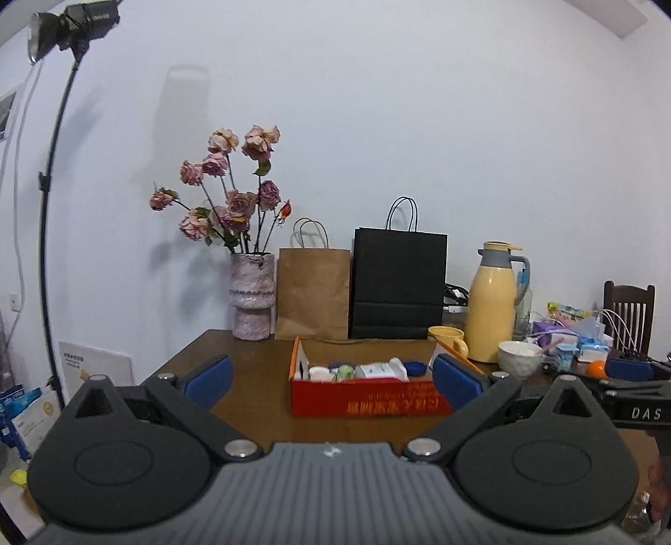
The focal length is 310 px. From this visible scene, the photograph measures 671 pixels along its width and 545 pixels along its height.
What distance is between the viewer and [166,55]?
0.830m

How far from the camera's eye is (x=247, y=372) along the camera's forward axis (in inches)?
24.31

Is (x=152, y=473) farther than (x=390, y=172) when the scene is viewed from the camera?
No

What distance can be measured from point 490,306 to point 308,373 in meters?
0.472

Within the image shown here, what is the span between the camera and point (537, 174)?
916 millimetres

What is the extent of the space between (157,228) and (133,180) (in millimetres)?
210

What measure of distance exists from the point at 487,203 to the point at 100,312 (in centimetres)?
142.7

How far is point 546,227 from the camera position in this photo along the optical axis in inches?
36.84

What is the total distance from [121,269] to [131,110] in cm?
59.2

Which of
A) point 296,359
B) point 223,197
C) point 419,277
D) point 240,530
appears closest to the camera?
point 240,530

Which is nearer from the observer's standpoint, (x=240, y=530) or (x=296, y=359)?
(x=240, y=530)

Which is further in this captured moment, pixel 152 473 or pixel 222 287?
pixel 222 287

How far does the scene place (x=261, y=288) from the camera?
0.820 metres

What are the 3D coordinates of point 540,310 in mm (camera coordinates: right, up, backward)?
(757, -111, -966)

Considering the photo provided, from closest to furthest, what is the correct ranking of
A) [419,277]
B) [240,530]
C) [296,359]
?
[240,530] → [296,359] → [419,277]

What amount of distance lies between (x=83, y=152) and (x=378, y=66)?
115.2 cm

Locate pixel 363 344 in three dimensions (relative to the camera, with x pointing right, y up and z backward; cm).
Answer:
(6.5, -14.3, -68.4)

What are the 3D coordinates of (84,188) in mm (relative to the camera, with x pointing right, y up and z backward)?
(-950, 349, -871)

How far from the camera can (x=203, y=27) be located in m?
0.823

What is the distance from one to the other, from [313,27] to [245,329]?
3.433ft

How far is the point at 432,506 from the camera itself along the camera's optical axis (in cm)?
4.1

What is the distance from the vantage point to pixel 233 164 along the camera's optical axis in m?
0.890

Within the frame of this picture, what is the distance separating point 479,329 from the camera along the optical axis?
29.00 inches
